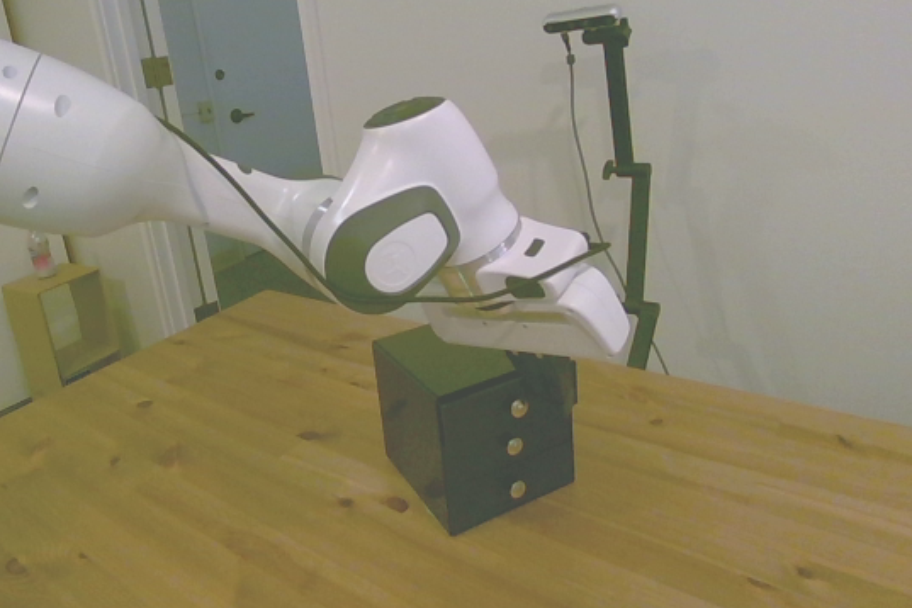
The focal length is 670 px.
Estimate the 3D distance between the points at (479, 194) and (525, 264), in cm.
6.7
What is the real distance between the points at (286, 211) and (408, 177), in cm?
12.8
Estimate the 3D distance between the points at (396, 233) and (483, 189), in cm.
8.7
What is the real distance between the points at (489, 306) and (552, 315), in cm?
5.3
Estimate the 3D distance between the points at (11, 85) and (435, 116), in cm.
28.5
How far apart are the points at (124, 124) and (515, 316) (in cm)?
36.0
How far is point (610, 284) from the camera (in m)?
0.538
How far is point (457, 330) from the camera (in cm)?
65.4
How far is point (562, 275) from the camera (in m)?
0.514
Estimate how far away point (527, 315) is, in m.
0.578
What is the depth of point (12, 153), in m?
0.376
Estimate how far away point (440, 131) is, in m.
0.507
